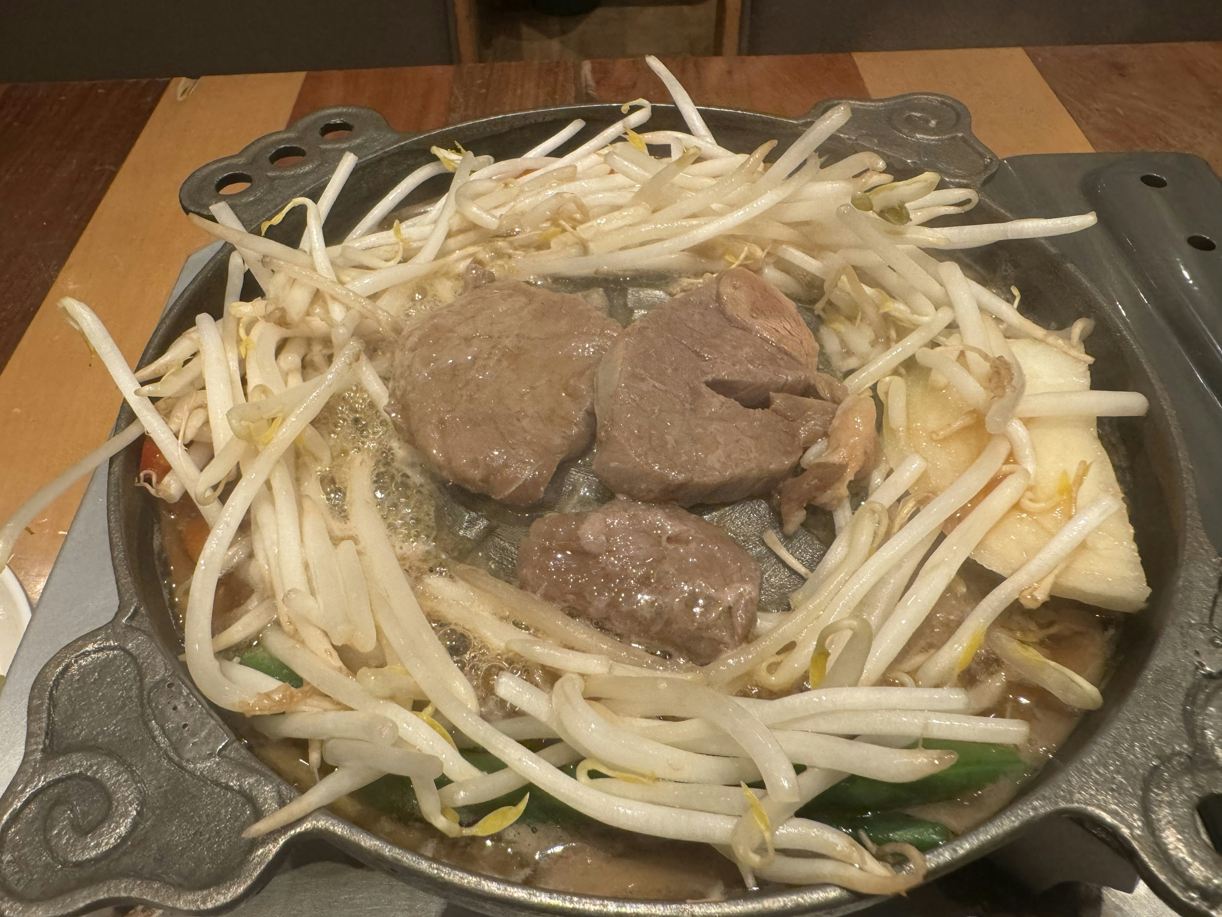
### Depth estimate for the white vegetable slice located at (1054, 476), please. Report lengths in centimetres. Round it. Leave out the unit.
25

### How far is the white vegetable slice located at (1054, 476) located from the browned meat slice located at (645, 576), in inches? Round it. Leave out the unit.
4

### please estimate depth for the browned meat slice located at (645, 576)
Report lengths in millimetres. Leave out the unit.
231

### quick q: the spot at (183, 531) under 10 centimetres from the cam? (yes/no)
No

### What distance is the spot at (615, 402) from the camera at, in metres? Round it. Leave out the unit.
0.25

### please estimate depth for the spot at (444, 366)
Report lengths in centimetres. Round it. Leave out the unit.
26

